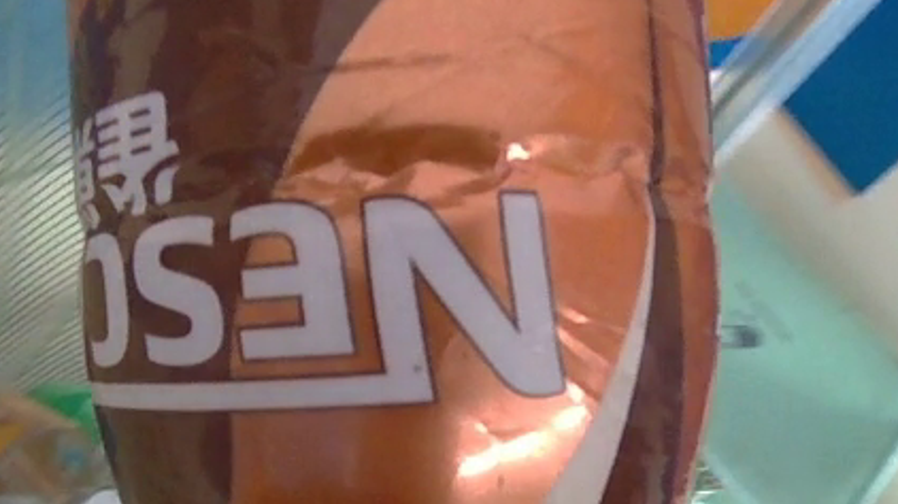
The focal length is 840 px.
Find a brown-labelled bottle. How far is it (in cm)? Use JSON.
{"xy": [394, 158], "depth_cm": 5.6}
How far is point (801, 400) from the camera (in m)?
0.540
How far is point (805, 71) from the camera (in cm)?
63.6
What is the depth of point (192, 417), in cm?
5.9
